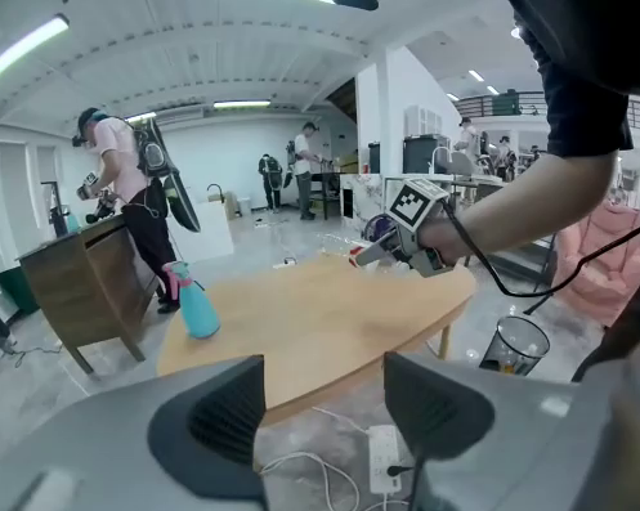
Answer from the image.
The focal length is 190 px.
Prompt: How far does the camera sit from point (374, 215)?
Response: Estimated at 276.5 cm.

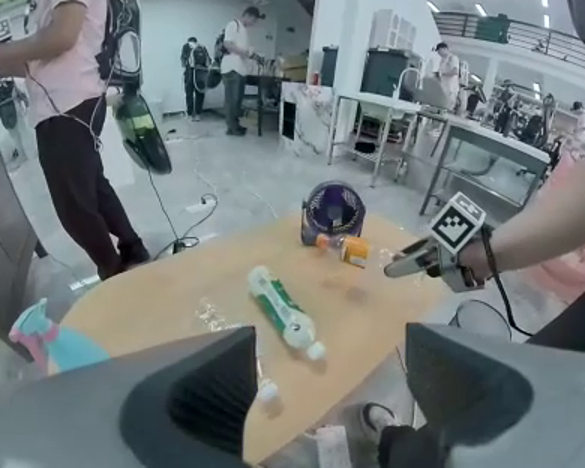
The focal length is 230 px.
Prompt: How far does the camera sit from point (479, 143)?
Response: Estimated at 109.1 cm.

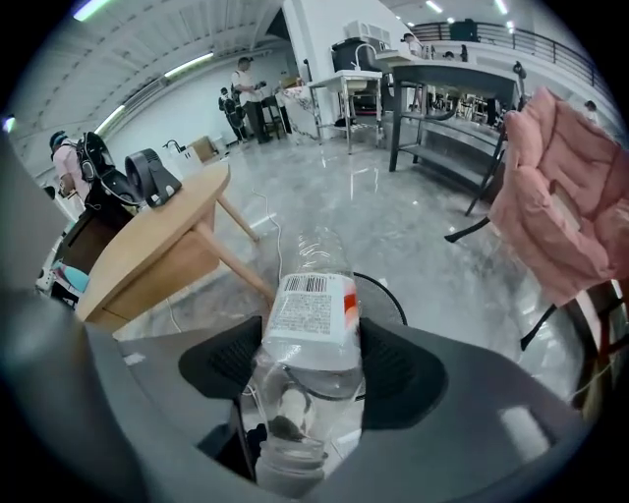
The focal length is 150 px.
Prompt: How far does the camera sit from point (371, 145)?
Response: Estimated at 144.5 cm.

